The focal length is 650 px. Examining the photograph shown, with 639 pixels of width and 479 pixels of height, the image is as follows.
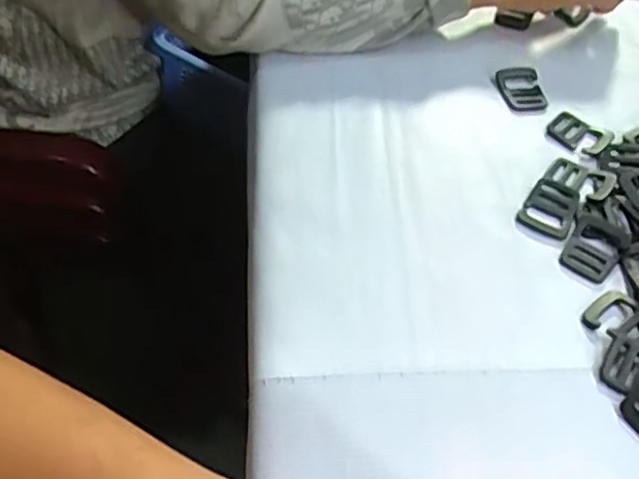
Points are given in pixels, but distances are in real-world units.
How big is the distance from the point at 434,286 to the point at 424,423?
0.294 feet

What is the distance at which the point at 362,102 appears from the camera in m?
0.477

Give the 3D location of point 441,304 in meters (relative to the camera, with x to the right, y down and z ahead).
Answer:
(0.072, 0.038, 0.380)

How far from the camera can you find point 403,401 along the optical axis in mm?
337

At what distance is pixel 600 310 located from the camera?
1.233ft

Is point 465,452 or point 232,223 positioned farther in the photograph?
point 232,223

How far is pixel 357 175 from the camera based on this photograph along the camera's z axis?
43.2 centimetres

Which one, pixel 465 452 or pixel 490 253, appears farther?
pixel 490 253

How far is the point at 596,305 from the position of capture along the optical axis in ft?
1.242

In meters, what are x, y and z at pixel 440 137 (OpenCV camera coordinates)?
(0.088, -0.074, 0.469)

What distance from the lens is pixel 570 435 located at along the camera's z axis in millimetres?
329

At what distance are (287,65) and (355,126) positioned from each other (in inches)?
3.26

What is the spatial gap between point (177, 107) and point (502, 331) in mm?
378

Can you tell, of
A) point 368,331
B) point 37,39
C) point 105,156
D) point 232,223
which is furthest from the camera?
point 232,223

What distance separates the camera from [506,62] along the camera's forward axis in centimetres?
51.3

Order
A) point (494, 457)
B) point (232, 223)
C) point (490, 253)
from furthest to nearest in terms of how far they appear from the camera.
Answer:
1. point (232, 223)
2. point (490, 253)
3. point (494, 457)

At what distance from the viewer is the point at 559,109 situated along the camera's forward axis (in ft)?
1.568

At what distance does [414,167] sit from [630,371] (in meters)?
0.188

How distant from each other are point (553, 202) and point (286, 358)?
0.676 feet

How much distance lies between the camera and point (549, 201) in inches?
16.63

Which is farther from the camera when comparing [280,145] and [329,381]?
[280,145]

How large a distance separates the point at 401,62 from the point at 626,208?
201 millimetres

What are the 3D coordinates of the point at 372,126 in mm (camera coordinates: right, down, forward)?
(38, -81, 465)
